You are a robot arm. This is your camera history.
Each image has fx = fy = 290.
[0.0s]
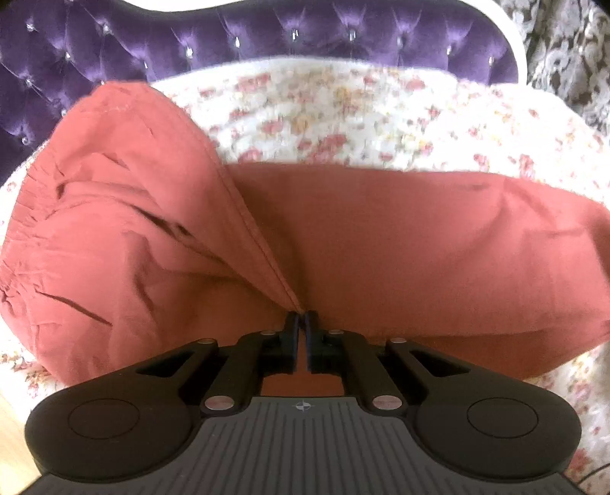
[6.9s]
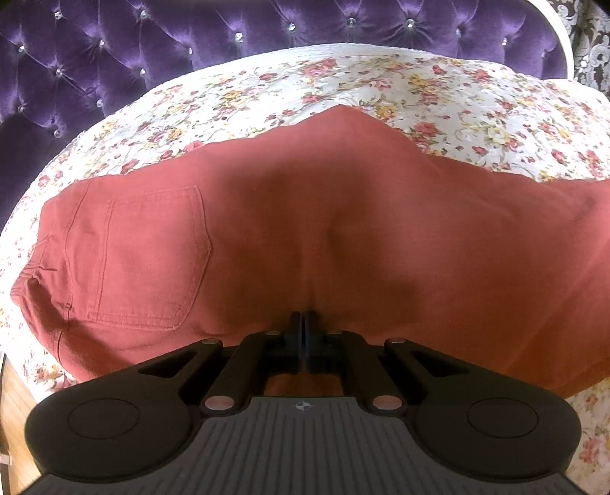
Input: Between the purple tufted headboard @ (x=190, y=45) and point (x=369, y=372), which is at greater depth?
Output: The purple tufted headboard @ (x=190, y=45).
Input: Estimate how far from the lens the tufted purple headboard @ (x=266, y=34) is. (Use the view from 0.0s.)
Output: Approx. 39.3 cm.
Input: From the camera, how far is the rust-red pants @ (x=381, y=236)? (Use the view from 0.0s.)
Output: Approx. 16.5 cm.
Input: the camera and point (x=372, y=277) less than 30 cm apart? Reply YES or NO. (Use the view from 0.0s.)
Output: YES.
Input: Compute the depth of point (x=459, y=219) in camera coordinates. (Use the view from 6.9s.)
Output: Approx. 15.6 cm.
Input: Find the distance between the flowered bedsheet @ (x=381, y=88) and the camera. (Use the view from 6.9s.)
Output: Approx. 29.4 cm.
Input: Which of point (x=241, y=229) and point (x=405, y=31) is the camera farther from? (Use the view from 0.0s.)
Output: Point (x=405, y=31).
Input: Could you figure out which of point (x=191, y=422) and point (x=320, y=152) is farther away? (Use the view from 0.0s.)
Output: Point (x=320, y=152).
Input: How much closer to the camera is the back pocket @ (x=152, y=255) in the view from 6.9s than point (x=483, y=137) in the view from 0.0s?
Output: 11.3 cm.
